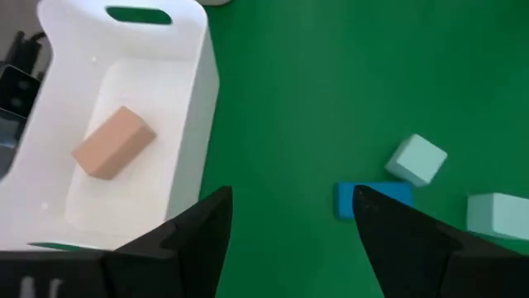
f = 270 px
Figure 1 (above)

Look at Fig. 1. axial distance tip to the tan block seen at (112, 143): 12cm
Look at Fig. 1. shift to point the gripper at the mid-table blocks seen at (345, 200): 6cm right and 6cm down
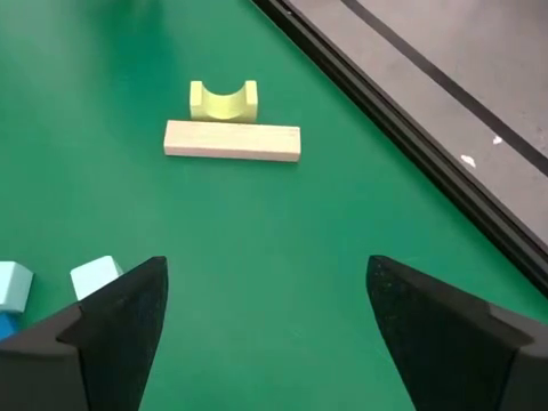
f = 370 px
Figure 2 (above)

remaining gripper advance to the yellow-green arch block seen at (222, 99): 26cm
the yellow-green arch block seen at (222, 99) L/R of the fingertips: left
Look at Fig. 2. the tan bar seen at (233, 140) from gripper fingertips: 23cm
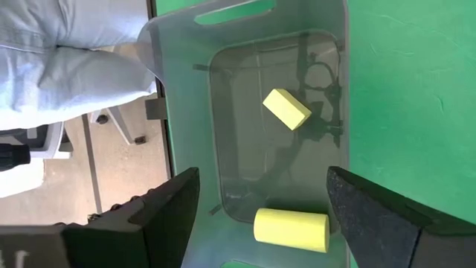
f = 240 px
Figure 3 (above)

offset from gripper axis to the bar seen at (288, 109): 3cm right and 1cm up
